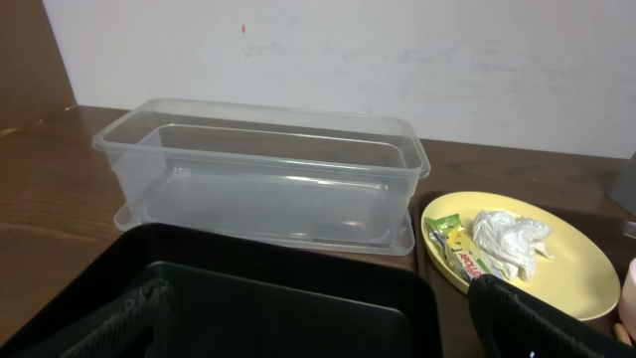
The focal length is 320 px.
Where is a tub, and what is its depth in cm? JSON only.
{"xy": [264, 170], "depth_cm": 29.7}
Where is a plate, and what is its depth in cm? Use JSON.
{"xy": [566, 268], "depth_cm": 33.7}
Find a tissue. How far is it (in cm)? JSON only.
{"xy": [507, 237], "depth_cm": 31.9}
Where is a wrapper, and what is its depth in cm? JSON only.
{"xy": [459, 248], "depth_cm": 33.8}
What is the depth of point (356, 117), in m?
0.397
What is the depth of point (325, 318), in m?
0.273
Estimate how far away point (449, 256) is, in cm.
32.8
